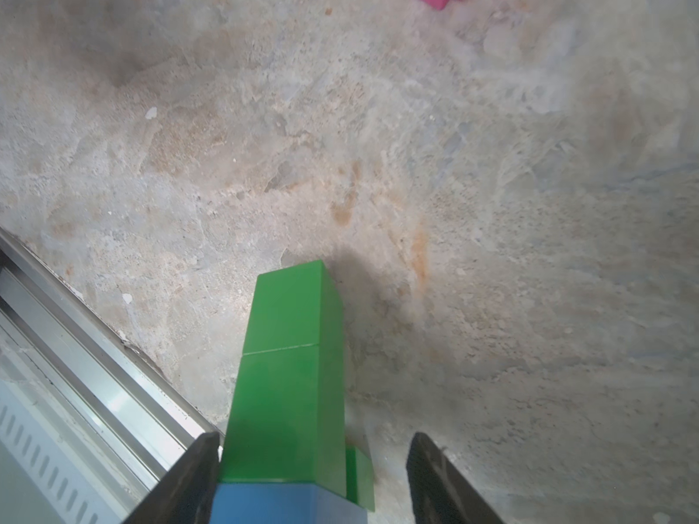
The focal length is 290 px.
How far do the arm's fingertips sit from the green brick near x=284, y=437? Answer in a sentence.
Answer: The fingertips are 0.5 in from the green brick near x=284, y=437.
